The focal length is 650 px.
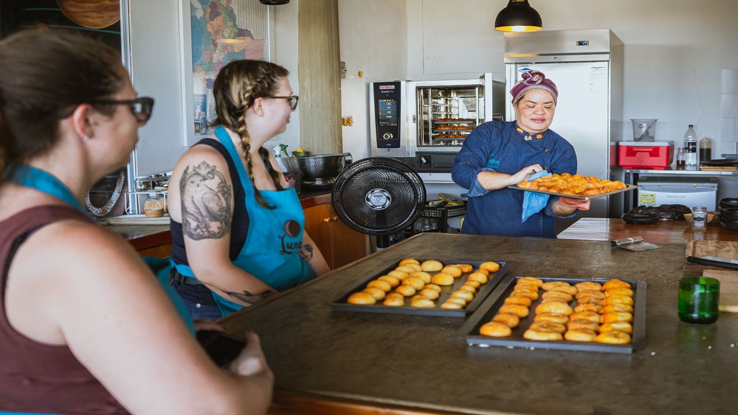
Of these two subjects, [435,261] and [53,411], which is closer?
[53,411]

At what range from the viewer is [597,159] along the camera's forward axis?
6188 millimetres

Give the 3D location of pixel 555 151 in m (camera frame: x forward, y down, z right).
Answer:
(3.39, -0.30, 0.98)

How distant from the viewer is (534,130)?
3.38 meters

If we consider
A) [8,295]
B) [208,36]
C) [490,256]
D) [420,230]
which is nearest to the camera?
[8,295]

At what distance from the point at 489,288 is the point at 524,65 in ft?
15.2

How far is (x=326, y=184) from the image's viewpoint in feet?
16.4

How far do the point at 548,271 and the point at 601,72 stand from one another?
4405mm

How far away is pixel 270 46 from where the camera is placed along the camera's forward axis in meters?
5.36

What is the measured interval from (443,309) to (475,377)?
462 millimetres

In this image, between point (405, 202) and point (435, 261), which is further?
point (405, 202)

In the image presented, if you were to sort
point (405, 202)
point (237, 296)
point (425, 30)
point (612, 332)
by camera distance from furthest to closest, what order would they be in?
point (425, 30) → point (405, 202) → point (237, 296) → point (612, 332)

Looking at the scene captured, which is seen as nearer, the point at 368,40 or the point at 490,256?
the point at 490,256

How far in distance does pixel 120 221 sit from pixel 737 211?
10.9 feet

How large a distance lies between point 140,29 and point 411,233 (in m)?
2.78

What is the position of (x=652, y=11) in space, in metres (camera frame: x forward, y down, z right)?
(6.97, -2.11, 3.06)

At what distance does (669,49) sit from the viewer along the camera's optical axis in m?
6.95

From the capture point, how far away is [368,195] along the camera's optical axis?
3242 mm

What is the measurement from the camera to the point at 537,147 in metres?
3.38

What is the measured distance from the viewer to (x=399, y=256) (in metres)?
2.54

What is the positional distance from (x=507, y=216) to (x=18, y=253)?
2.73 metres

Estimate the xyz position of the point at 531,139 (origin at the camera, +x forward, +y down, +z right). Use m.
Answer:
(3.39, -0.36, 0.85)

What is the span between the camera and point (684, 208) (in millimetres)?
4055
